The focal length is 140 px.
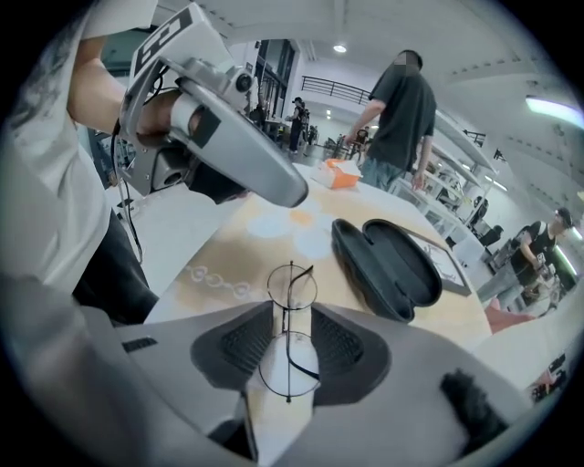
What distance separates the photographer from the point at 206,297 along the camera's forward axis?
118mm

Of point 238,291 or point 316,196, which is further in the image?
point 316,196

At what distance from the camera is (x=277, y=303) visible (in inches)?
5.20

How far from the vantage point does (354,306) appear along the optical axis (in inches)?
5.65

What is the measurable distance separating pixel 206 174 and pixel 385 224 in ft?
0.920

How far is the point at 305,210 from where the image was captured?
275 millimetres

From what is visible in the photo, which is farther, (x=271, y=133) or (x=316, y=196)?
(x=271, y=133)

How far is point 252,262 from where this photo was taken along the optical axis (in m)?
0.162

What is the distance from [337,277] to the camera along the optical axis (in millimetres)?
169

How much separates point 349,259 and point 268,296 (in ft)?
0.336

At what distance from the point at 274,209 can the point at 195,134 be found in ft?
0.634

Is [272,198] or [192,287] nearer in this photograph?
[272,198]

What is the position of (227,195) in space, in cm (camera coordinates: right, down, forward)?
(-6.6, -3.8, 12.3)

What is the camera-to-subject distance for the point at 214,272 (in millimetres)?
140

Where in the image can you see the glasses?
(287, 331)

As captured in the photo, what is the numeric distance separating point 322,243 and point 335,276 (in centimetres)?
5.8

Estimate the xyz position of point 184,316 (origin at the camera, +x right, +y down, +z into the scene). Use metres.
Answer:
(-0.107, 0.079, 0.099)

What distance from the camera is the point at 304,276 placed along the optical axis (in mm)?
161
